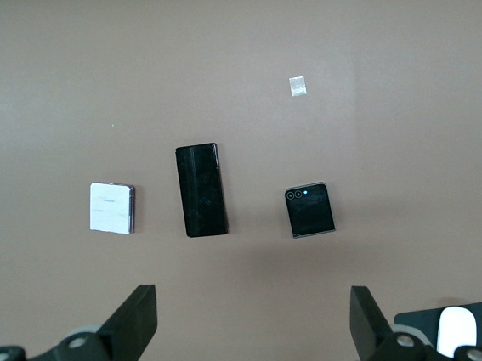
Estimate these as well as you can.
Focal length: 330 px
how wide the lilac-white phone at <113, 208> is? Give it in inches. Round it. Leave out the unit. 3
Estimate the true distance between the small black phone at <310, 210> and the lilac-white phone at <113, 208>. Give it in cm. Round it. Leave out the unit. 34
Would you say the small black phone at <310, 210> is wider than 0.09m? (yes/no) no
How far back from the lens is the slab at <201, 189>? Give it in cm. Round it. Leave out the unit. 56
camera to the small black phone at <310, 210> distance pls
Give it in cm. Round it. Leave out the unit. 55
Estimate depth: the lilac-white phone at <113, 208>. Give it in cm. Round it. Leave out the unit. 57
